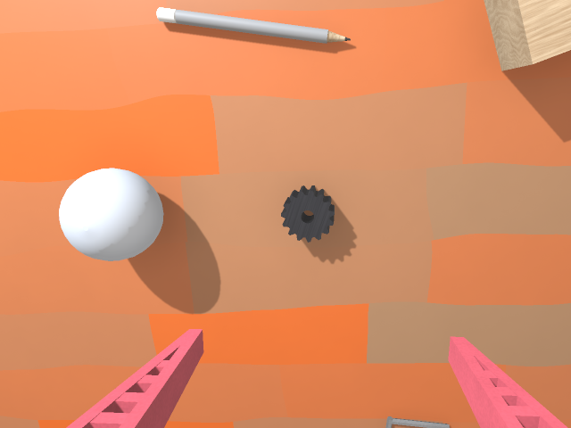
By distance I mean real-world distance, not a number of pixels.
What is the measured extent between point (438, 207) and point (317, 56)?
14.4 cm

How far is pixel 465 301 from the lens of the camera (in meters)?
0.314

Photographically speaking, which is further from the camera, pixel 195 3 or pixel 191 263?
pixel 191 263

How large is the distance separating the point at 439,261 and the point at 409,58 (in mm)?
156

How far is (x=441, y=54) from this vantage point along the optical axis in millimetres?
269

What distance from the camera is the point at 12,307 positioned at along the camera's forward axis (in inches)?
14.54

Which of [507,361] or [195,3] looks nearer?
[195,3]

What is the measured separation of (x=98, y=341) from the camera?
368mm

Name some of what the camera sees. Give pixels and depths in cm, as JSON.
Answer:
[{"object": "block", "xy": [557, 26], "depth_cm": 21.6}, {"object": "gear", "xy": [306, 221], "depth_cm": 29.6}, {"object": "pen", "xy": [248, 26], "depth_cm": 27.3}, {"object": "ball", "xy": [111, 214], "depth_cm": 26.5}]

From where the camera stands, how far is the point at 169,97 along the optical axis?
0.302 m

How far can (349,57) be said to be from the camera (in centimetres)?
27.8

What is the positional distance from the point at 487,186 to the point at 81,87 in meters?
0.314

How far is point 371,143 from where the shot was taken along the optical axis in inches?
11.47

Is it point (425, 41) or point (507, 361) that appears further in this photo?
point (507, 361)

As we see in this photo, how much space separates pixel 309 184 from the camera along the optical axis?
1.003ft

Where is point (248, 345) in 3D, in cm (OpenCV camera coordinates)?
(-3.2, 11.5, 35.0)

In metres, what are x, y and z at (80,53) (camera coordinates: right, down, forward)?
(-0.149, -0.118, 0.302)

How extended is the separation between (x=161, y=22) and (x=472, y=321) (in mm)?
332
